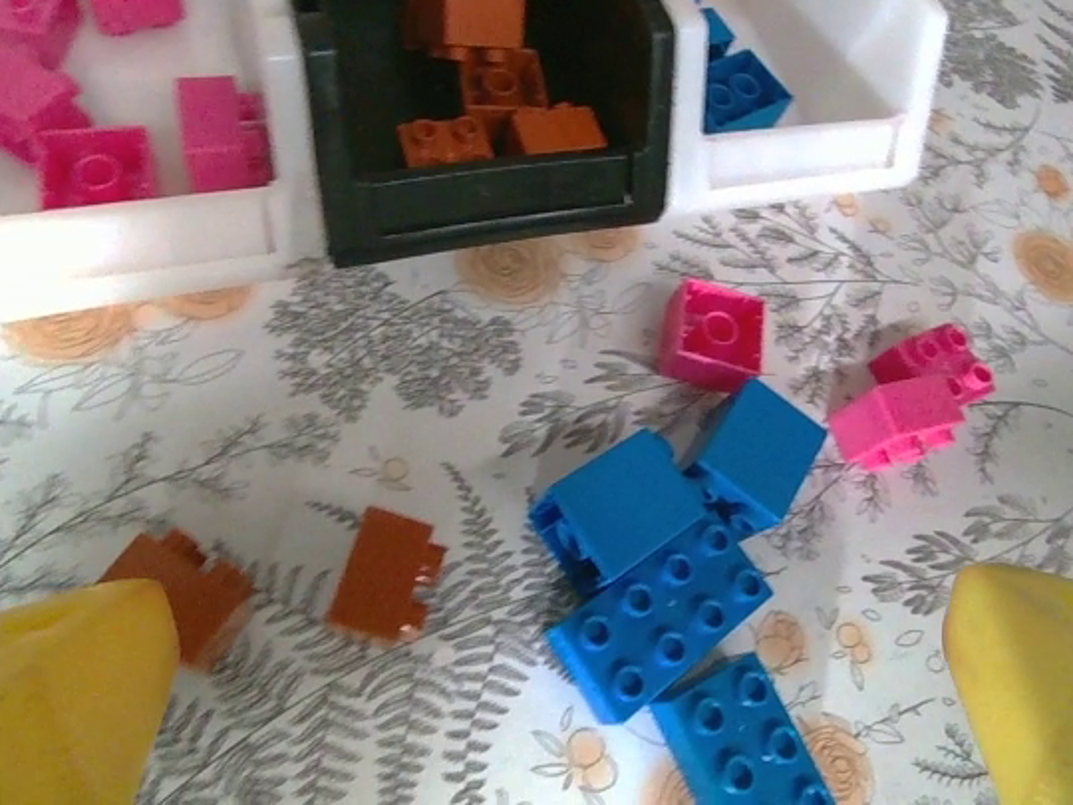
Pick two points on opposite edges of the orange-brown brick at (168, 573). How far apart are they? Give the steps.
Physical size ~ 3.5 cm
Edge pixels: (133, 540), (233, 637)
Size in the image = sqrt((233 - 133)**2 + (637 - 540)**2) = 139 px
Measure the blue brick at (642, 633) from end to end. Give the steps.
Physical size ~ 6.4 cm
Edge pixels: (577, 683), (745, 556)
Size in the image = sqrt((745 - 577)**2 + (683 - 556)**2) = 211 px
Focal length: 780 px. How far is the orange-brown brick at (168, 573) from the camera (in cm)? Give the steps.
Distance from the camera = focal length * physical size / size in the image = 780 * 3.5 / 139 = 19.6 cm
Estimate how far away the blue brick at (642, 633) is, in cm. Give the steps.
Distance from the camera = focal length * physical size / size in the image = 780 * 6.4 / 211 = 23.7 cm
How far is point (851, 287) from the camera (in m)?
0.326
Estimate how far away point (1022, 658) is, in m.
0.079
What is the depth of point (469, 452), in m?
0.256
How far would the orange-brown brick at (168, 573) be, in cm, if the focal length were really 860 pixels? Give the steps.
Distance from the camera = focal length * physical size / size in the image = 860 * 3.5 / 139 = 21.7 cm
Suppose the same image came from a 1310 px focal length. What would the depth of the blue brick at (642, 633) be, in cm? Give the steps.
Distance from the camera = focal length * physical size / size in the image = 1310 * 6.4 / 211 = 39.7 cm
